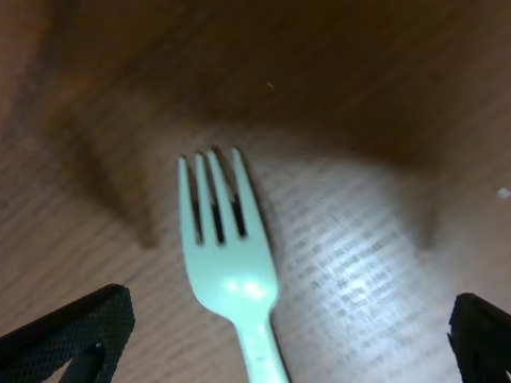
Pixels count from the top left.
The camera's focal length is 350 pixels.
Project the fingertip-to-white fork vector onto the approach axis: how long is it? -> 1.0 centimetres.
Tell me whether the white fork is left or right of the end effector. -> Left.
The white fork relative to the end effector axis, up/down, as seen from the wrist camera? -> Up: 1.0 centimetres.
